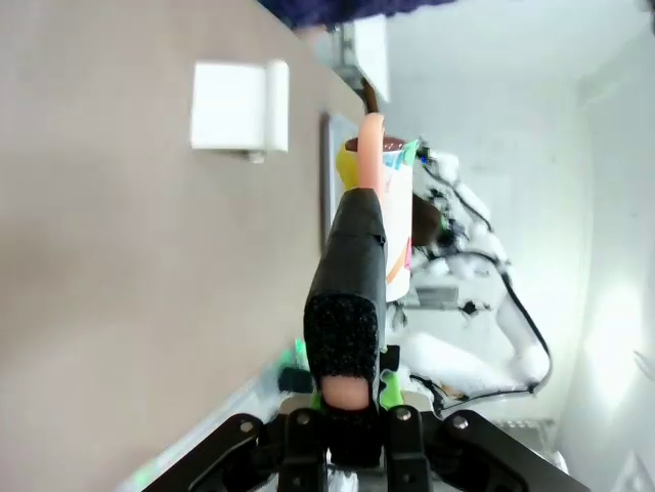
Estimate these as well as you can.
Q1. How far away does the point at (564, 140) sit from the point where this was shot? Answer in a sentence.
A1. Seen from the camera, the point at (564, 140) lies at a depth of 3.32 metres.

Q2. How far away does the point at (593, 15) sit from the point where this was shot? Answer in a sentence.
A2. Seen from the camera, the point at (593, 15) lies at a depth of 1.95 metres.

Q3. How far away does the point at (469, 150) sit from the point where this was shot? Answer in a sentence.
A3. Seen from the camera, the point at (469, 150) lies at a depth of 3.70 metres.

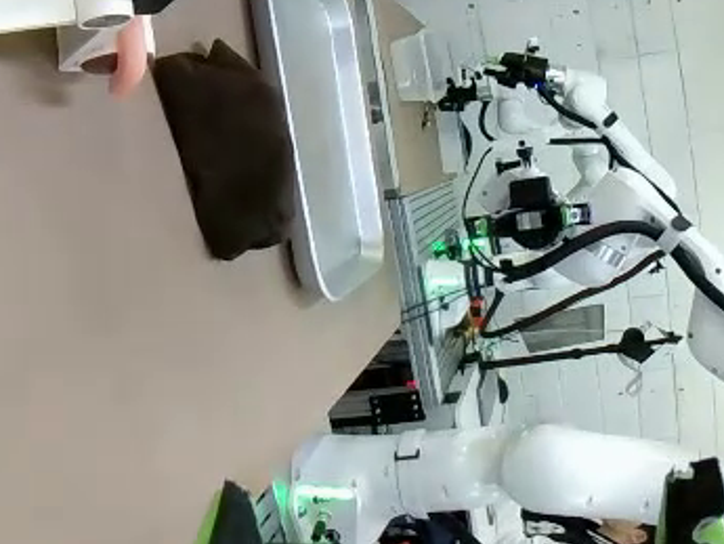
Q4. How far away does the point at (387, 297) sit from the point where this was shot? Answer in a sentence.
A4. Seen from the camera, the point at (387, 297) lies at a depth of 1.07 metres.

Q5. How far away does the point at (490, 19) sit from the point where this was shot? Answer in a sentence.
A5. Seen from the camera, the point at (490, 19) lies at a depth of 3.81 metres.

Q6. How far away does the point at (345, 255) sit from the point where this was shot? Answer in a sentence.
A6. Seen from the camera, the point at (345, 255) lies at a depth of 0.90 metres.

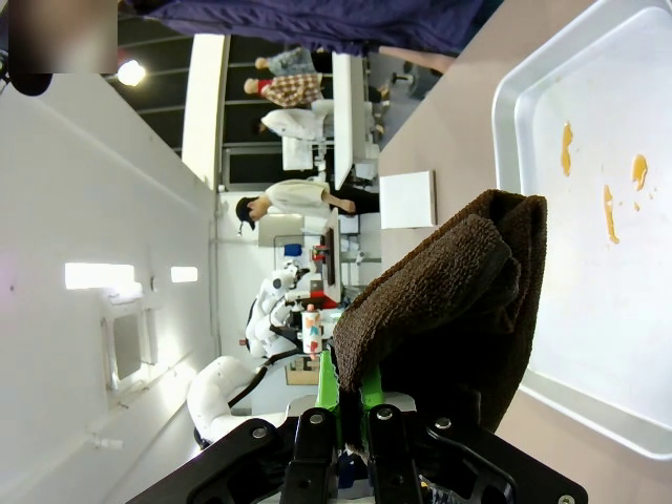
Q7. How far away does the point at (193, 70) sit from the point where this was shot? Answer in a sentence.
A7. Seen from the camera, the point at (193, 70) lies at a depth of 5.32 metres.

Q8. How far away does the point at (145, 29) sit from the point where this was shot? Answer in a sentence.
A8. Seen from the camera, the point at (145, 29) lies at a depth of 4.74 metres.

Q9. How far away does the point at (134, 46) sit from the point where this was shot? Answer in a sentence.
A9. Seen from the camera, the point at (134, 46) lies at a depth of 4.97 metres.

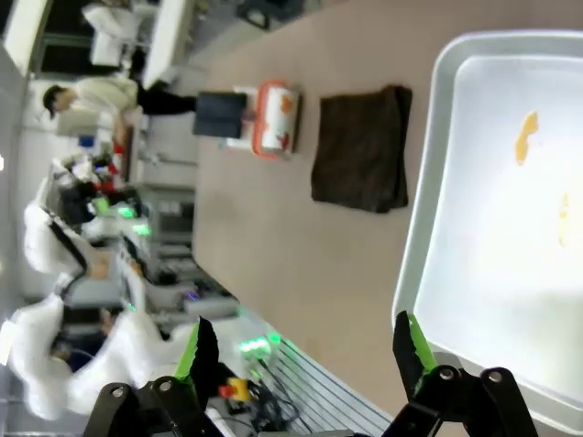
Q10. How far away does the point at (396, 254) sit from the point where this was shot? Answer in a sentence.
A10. Seen from the camera, the point at (396, 254) lies at a depth of 0.40 metres.

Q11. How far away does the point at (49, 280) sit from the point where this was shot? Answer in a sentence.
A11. Seen from the camera, the point at (49, 280) lies at a depth of 4.48 metres.

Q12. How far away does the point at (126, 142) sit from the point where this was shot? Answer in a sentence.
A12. Seen from the camera, the point at (126, 142) lies at a depth of 2.04 metres.

